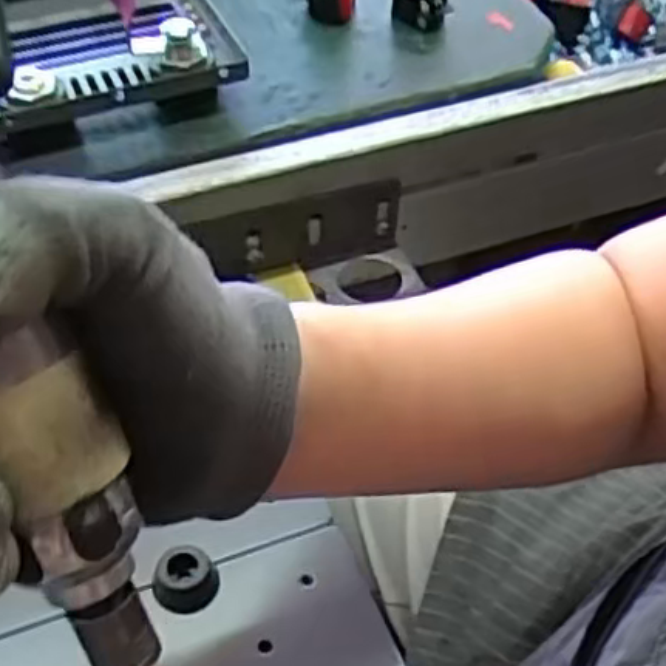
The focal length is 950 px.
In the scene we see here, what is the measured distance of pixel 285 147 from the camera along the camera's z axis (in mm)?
551

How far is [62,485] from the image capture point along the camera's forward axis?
20.3 cm

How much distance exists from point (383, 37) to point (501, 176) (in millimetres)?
113

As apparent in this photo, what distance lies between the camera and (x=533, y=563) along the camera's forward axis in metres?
0.512

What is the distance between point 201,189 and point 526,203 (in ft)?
0.763

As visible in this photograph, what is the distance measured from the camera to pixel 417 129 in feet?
1.888

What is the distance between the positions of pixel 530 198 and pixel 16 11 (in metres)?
0.345

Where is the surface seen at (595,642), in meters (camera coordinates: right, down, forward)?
(0.116, 0.136, 0.406)

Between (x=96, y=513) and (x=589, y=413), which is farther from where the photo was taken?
(x=589, y=413)

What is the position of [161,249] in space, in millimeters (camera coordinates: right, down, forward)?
(-36, -17, 206)

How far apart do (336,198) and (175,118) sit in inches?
4.04

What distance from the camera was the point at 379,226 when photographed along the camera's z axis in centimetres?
60.8

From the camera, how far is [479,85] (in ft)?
1.976

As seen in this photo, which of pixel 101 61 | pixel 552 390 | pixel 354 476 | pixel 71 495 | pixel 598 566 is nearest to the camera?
pixel 71 495

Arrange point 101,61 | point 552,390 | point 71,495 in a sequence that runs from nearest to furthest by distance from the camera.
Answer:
point 71,495 < point 552,390 < point 101,61

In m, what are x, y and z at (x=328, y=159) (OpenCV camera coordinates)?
(-0.002, -0.097, 0.559)

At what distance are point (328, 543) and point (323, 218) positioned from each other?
0.897ft

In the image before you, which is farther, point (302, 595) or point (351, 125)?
point (351, 125)

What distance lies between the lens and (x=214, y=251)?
1.888 feet

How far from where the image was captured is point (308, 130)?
0.566m

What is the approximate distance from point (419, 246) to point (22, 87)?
0.263 metres

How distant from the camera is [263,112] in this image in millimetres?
575

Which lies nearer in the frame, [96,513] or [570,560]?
[96,513]
